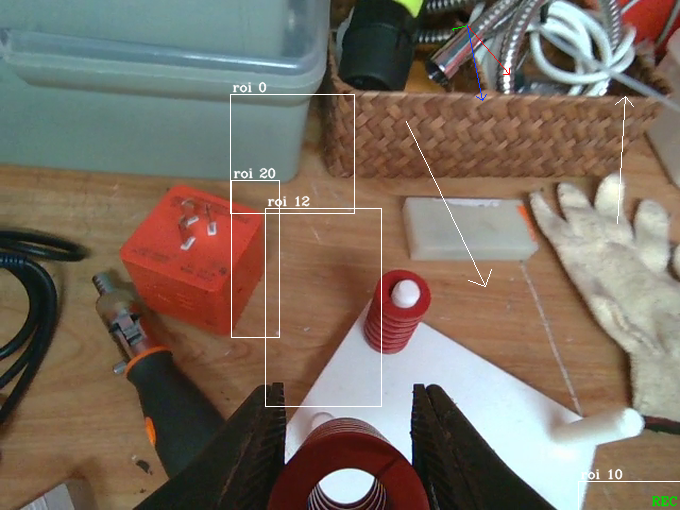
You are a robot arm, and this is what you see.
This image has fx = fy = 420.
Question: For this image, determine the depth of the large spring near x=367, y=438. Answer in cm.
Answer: 7.8 centimeters

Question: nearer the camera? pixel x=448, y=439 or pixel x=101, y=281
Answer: Pixel x=448, y=439

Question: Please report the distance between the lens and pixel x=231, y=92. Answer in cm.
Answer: 23.7 centimeters

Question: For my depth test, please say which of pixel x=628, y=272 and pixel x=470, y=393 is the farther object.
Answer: Pixel x=628, y=272

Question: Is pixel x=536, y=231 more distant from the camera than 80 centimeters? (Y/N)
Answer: N

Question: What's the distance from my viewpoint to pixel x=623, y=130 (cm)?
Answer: 32.2 centimeters

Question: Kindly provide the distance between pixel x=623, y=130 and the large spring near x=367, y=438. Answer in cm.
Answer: 35.1 centimeters

